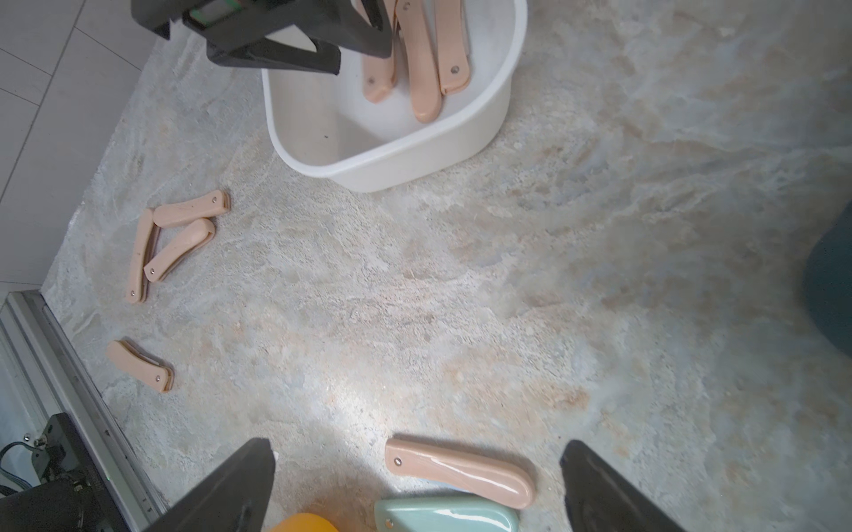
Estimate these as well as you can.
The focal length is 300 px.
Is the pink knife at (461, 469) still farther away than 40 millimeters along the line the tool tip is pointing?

yes

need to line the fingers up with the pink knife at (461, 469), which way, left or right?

right

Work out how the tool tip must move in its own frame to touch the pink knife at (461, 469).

31 millimeters right, 106 millimeters down and 63 millimeters forward

